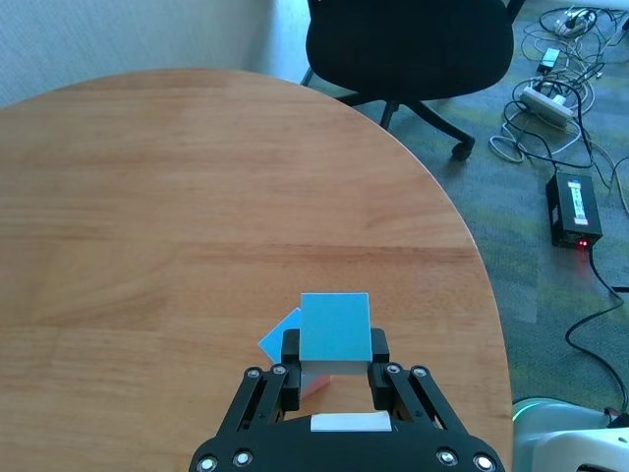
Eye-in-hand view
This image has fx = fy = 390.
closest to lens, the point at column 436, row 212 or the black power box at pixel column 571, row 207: The point at column 436, row 212.
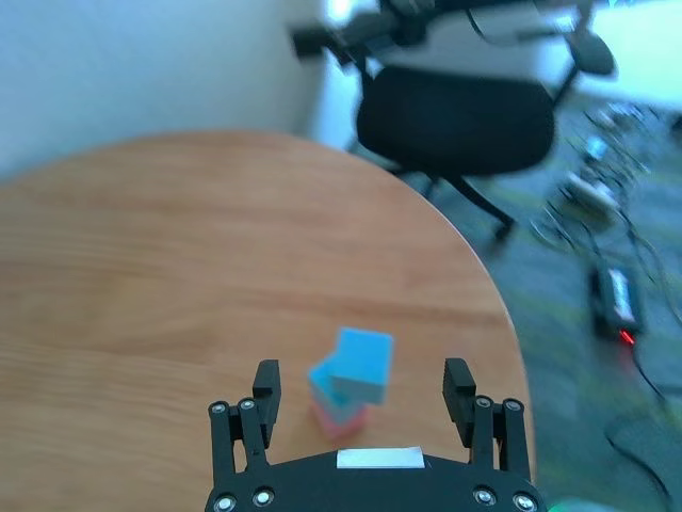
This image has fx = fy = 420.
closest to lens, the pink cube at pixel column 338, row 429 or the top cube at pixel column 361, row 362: The top cube.
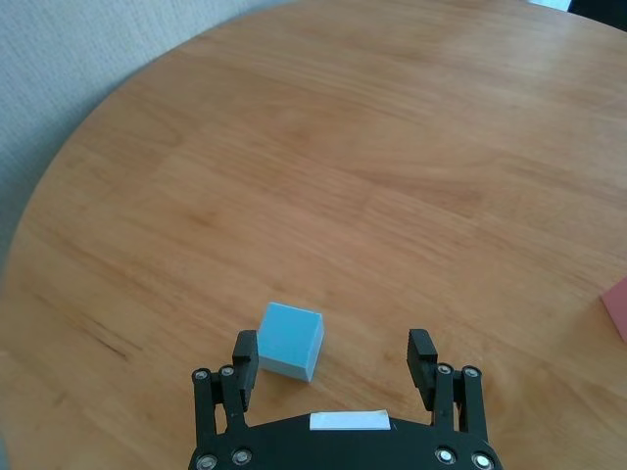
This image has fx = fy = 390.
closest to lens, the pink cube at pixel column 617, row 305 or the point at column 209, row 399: The point at column 209, row 399.
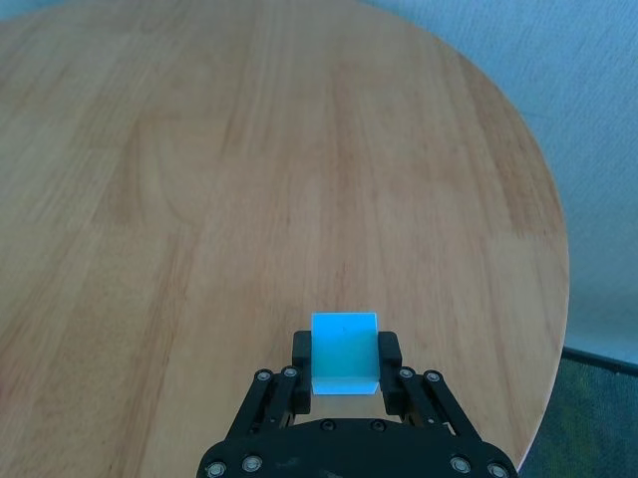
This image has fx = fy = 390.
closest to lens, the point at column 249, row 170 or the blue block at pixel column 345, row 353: The blue block at pixel column 345, row 353.
